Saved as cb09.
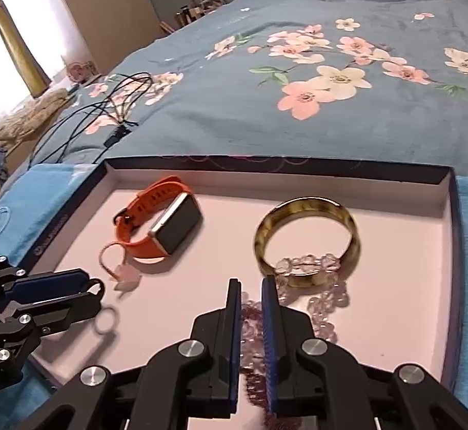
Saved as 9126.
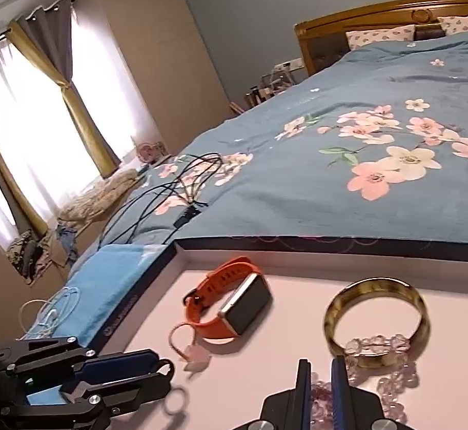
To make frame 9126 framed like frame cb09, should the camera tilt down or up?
down
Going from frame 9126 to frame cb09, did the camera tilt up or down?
down
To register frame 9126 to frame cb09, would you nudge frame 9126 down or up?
up
